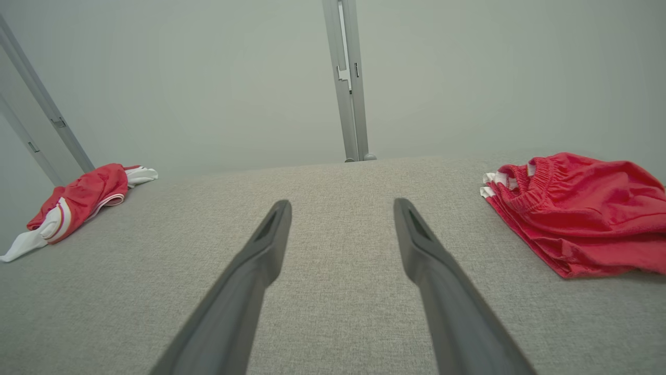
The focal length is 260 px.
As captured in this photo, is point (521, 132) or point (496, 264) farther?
point (521, 132)

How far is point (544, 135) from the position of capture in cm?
70.0

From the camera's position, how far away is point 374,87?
0.699 meters

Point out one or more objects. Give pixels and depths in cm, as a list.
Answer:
- red shorts (577, 208): 21.9 cm

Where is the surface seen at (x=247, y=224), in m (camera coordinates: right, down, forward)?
(-0.112, 0.051, 0.338)

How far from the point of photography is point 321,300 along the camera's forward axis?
229 millimetres

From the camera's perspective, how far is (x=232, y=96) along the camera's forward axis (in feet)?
2.461

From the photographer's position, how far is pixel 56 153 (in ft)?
2.782

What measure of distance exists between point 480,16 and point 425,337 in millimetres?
705

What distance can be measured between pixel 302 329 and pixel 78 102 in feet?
3.565

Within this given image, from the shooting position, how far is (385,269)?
24.5cm

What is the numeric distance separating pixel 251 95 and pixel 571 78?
84.8 centimetres

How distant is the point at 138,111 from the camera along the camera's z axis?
806mm

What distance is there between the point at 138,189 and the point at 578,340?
0.690m

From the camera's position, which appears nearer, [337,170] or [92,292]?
[92,292]

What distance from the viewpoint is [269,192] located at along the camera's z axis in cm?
40.7

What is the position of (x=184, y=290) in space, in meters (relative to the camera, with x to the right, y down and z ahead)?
(-0.153, 0.108, 0.261)
